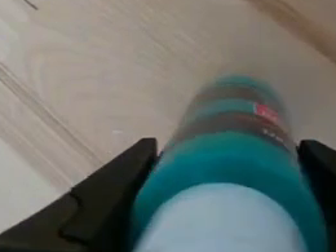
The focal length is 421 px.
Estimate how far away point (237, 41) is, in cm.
13.8
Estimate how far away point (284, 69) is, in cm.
13.6
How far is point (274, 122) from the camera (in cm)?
10.1
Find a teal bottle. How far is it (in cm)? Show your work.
Pixel: (221, 186)
Edges: (136, 198), (314, 198)
Size in the image = 314 − 136 = 178 px
Actual size ≈ 3.0 cm
Depth = focal length × actual size / size in the image = 421 × 3.0 / 178 = 7.1 cm
